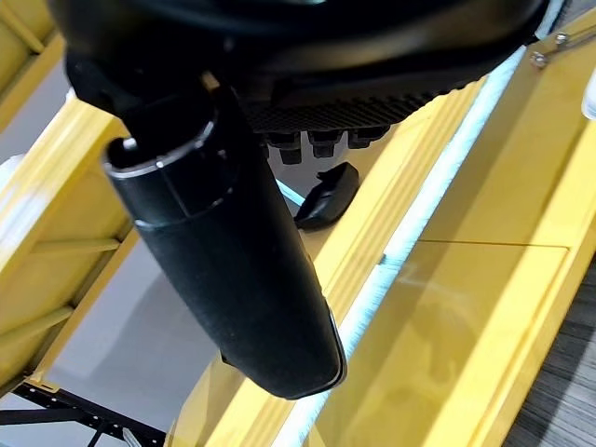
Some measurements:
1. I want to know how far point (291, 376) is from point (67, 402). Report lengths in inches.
39.3
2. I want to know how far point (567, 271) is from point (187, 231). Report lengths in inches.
24.5
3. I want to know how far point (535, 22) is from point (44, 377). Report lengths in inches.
40.4
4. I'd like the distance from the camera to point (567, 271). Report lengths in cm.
46.2
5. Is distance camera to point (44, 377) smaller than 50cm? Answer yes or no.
no
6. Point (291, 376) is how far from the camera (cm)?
8.4
